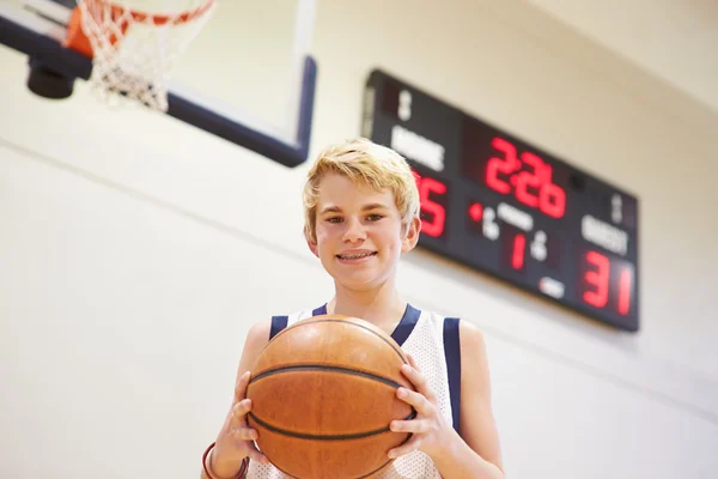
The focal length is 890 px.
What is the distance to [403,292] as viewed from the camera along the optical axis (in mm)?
3797

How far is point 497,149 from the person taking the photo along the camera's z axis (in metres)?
4.30

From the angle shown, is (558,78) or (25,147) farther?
(558,78)

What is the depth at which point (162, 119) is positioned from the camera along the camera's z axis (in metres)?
3.39

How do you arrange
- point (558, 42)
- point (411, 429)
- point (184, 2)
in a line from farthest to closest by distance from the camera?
point (558, 42) → point (184, 2) → point (411, 429)

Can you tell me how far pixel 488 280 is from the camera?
414 centimetres

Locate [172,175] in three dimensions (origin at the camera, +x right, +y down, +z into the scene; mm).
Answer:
(-698, -240, 3332)

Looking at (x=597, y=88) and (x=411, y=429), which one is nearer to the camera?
(x=411, y=429)

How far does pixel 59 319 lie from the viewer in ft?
9.62

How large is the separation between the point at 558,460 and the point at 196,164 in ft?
6.94

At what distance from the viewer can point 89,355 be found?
2.96 meters

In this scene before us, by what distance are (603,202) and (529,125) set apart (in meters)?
0.57

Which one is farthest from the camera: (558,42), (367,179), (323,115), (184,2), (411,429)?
(558,42)

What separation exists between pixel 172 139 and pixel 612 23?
8.77 feet

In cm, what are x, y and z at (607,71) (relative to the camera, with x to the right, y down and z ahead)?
(146, -99, 521)

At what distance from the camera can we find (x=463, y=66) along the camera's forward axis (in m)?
4.54

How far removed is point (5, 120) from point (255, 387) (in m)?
1.96

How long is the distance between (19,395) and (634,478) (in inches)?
115

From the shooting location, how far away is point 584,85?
16.8ft

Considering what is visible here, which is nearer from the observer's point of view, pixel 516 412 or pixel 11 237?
pixel 11 237

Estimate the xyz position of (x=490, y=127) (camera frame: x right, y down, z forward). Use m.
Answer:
(0.64, -0.54, 4.33)

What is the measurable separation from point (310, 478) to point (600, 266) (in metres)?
3.26

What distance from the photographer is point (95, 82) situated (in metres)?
2.42
